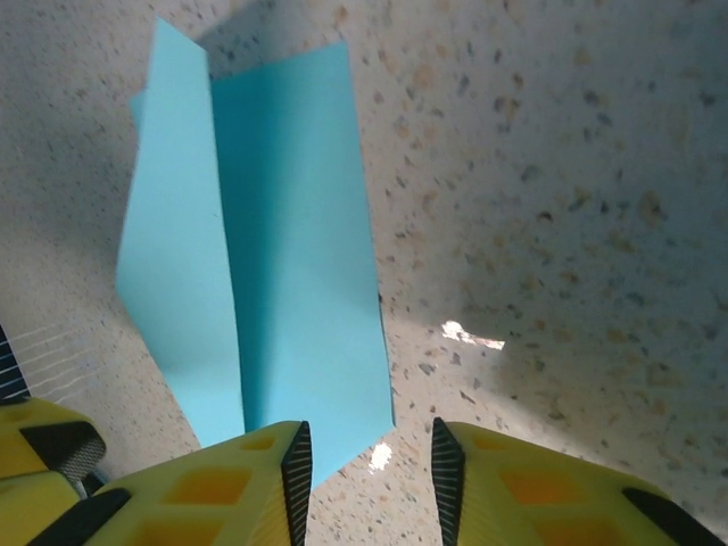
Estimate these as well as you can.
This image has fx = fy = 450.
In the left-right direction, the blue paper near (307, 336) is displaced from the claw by 0.8 in to the left.
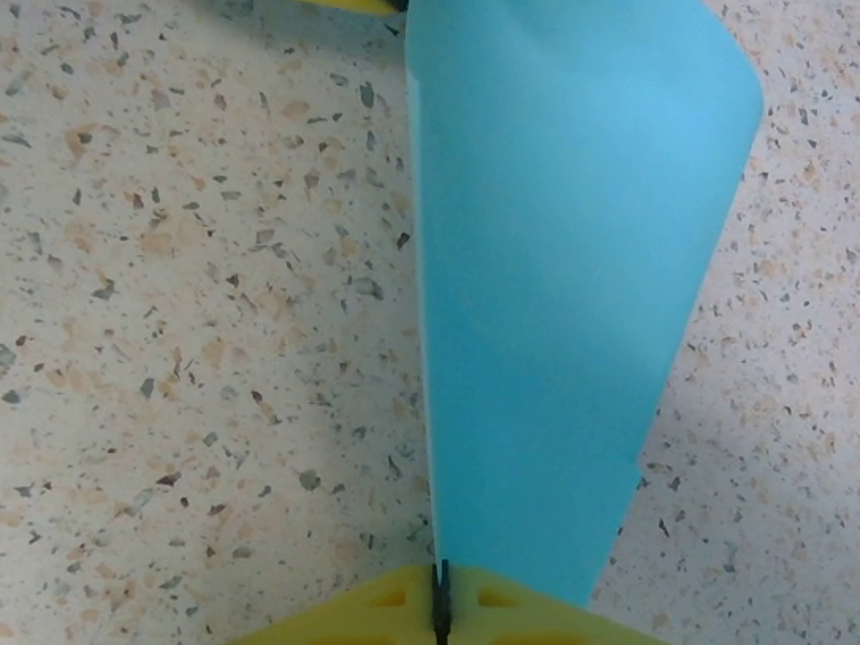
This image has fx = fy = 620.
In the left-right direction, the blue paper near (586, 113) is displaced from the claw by 1.3 in to the right.
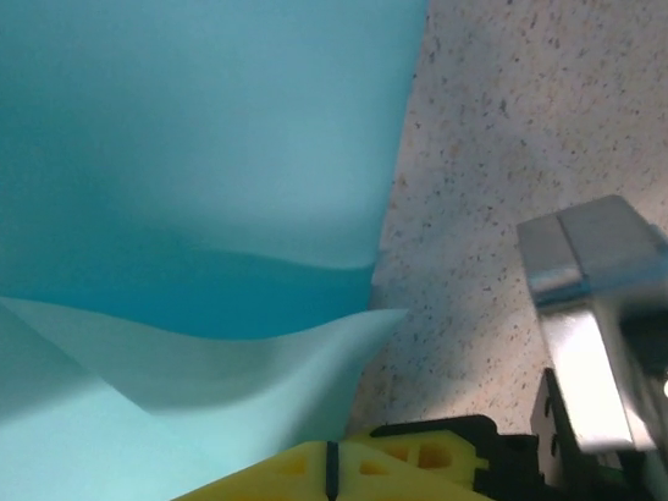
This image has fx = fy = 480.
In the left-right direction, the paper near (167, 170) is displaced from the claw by 1.3 in to the left.
